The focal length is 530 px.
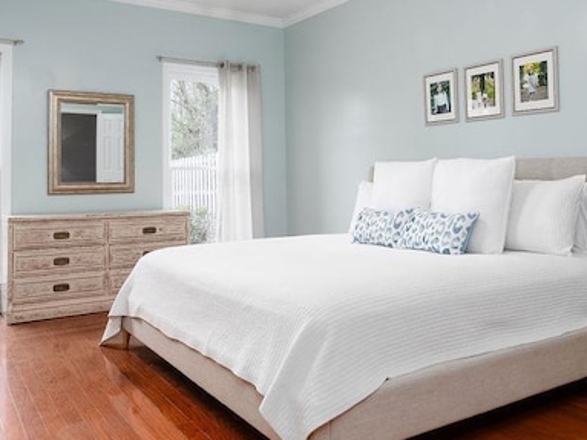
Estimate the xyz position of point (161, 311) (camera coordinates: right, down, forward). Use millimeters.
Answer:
(-698, 483, 2794)

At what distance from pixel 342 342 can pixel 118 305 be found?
1.95 metres

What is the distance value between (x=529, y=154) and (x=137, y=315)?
2.64 m

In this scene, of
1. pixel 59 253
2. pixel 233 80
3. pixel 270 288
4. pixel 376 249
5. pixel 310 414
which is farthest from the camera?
pixel 233 80

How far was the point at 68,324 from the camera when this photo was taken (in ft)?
13.1

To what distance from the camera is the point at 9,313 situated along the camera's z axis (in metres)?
3.92

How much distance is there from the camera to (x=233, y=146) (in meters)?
5.28

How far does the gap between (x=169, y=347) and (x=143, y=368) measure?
421 millimetres

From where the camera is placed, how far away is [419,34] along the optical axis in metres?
4.11

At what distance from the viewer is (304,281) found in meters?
2.18

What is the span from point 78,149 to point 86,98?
444 millimetres

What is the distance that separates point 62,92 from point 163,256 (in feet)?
7.24

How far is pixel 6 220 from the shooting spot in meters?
4.00

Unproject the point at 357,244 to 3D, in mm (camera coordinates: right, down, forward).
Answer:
(418, 157, 3480)

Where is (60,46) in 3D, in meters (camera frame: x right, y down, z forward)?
(-1.99, -1.48, 4.42)

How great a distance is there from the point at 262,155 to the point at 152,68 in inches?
55.2

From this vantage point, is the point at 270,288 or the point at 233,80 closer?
the point at 270,288

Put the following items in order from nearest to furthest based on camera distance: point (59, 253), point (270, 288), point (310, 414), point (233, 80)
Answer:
point (310, 414)
point (270, 288)
point (59, 253)
point (233, 80)

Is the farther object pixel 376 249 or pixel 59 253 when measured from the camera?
pixel 59 253

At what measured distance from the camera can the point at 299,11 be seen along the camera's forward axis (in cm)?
528

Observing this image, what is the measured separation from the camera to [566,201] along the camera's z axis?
289 cm

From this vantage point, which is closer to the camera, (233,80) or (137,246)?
(137,246)

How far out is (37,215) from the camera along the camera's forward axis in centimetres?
428
